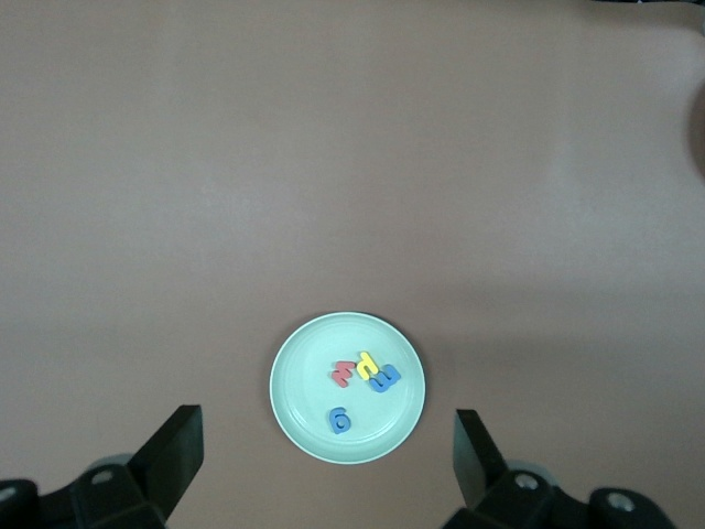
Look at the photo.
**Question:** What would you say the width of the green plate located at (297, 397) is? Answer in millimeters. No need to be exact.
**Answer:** 200 mm

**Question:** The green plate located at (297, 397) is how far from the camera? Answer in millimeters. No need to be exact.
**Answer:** 568 mm

